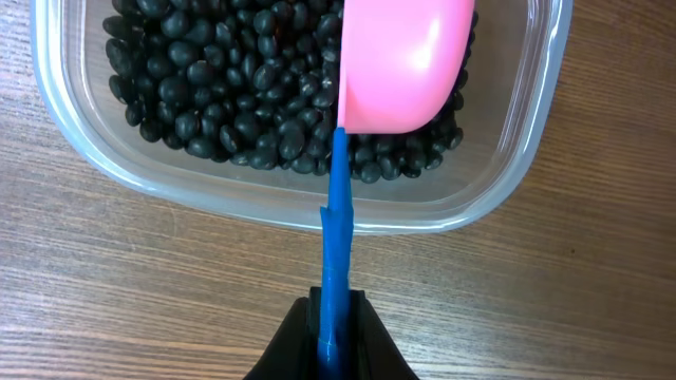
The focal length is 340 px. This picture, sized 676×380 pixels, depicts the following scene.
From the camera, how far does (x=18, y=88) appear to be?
158 mm

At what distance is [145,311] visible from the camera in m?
0.186

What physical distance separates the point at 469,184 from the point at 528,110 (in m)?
0.032

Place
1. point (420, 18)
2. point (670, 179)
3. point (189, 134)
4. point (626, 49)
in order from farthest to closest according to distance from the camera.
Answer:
point (670, 179), point (626, 49), point (189, 134), point (420, 18)

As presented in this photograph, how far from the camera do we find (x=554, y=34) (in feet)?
0.368

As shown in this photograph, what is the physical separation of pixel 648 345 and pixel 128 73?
353 millimetres

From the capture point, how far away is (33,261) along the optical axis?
17.3 cm

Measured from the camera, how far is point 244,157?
0.136 meters

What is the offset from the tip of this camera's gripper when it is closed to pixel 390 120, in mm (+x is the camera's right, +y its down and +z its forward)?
(20, -59, 27)

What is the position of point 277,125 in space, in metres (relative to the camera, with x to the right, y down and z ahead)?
(-0.023, -0.026, 0.139)

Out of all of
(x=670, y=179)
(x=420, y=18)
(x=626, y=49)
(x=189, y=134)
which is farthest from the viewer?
(x=670, y=179)

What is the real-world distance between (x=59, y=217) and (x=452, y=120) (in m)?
0.197

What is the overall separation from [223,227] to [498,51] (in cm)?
17.9

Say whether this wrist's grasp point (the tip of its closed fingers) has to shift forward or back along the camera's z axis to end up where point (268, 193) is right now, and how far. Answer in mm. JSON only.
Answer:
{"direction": "forward", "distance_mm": 23}

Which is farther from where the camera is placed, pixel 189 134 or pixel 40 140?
pixel 40 140

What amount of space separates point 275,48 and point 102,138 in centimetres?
6.7

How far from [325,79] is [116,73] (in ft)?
0.243

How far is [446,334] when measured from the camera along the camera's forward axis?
21.6 cm

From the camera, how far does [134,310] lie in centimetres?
18.5

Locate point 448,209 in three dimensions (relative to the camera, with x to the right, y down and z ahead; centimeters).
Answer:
(4.1, 0.7, 12.3)

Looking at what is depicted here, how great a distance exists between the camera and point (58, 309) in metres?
0.179

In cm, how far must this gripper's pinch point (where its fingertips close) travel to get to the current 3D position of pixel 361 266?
10.7

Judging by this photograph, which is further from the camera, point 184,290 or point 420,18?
point 184,290

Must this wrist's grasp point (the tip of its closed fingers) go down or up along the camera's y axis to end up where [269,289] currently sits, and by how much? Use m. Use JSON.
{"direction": "down", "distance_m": 0.022}

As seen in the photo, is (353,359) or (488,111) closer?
(353,359)

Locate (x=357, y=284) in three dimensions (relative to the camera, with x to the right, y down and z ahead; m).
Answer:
(0.014, 0.056, 0.201)

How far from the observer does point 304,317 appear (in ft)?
0.257
